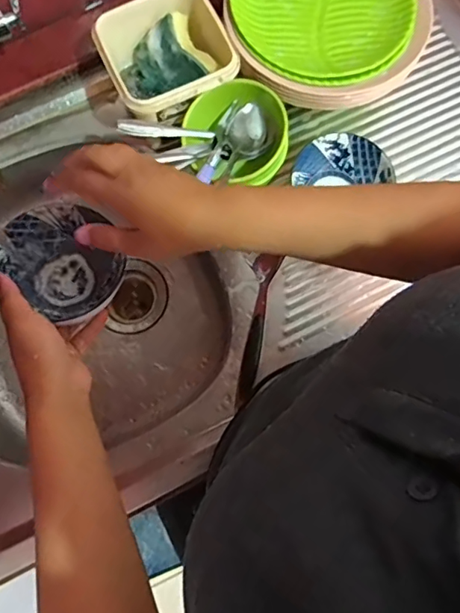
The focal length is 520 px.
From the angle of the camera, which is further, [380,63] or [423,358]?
[380,63]

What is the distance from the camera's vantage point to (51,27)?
0.644 metres

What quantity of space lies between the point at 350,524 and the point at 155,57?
552 millimetres

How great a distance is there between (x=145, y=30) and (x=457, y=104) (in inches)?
15.37

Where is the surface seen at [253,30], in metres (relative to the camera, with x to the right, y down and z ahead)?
(0.024, -0.288, 0.547)

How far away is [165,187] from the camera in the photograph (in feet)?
1.280

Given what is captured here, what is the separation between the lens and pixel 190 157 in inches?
21.40

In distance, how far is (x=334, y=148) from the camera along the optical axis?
58.8 centimetres

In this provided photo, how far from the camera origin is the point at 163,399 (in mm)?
684

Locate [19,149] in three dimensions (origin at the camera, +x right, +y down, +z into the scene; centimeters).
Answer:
(-25.3, -18.8, 61.9)

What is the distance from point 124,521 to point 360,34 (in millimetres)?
532

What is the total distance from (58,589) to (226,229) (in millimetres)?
270

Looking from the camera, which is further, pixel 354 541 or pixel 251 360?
pixel 251 360

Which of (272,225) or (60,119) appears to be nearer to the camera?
(272,225)

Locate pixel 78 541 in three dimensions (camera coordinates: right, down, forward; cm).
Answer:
(-10.1, 15.6, 34.0)

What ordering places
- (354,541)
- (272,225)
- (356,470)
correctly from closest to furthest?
(354,541)
(356,470)
(272,225)

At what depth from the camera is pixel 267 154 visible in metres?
0.579

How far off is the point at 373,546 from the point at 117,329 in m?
0.559

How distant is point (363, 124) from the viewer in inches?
25.99

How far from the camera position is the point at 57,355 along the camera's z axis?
15.54 inches

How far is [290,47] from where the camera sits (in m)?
0.554

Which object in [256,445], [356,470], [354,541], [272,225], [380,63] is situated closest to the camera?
[354,541]

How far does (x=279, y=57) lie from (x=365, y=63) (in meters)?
0.089
